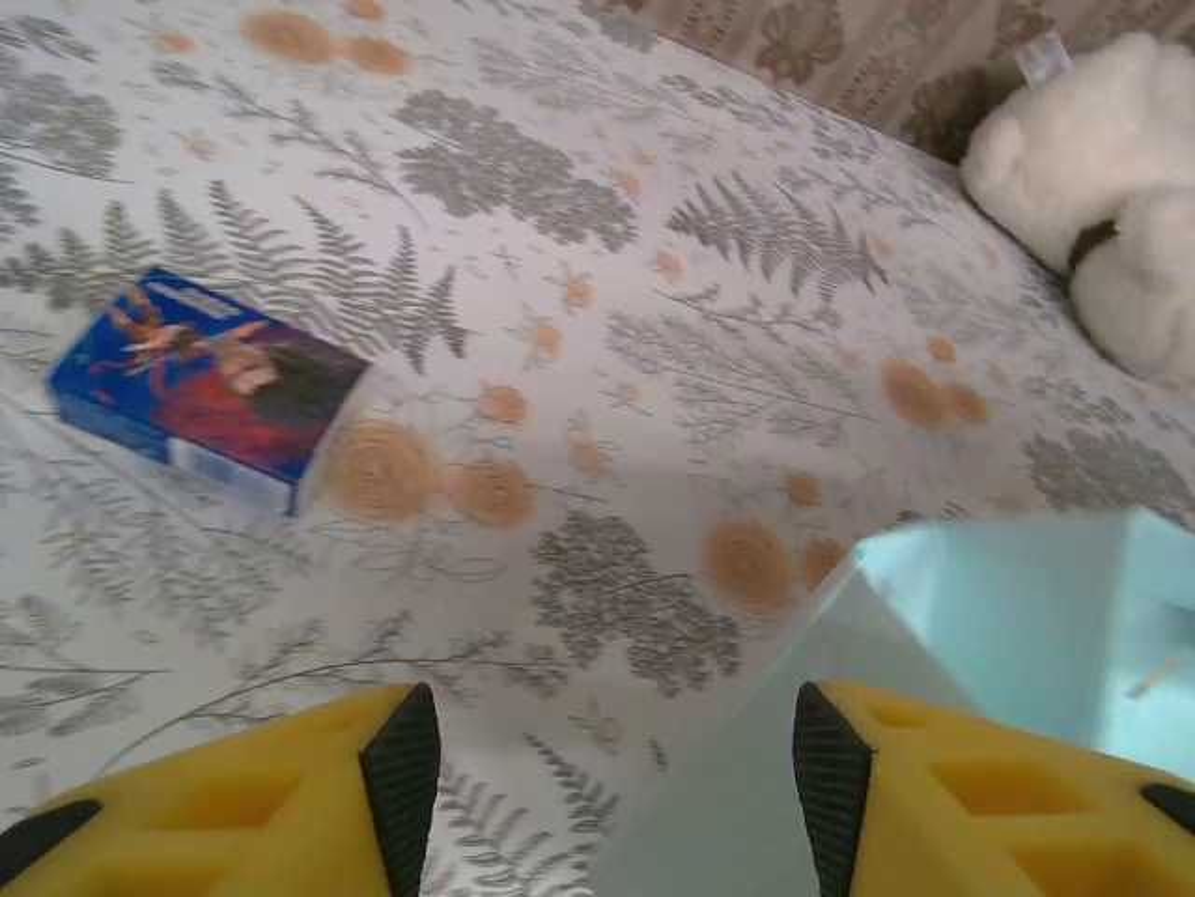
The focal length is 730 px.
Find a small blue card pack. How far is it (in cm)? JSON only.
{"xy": [180, 374], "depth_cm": 21.0}
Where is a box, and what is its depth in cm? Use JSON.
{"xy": [1052, 625], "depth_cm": 12.9}
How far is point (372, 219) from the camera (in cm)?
30.8
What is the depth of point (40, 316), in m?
0.23
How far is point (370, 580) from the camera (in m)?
0.23
